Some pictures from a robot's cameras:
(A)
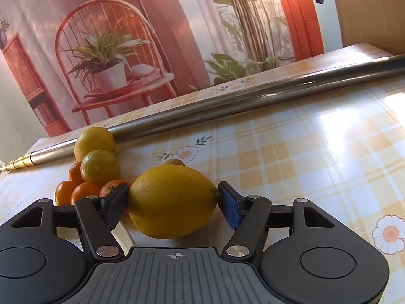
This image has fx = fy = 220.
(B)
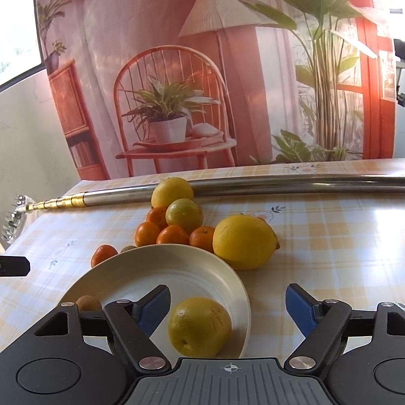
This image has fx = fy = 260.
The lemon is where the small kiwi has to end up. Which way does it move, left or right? Right.
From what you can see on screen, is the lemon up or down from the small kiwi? Up.
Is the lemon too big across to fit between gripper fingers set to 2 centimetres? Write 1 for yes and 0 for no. 1
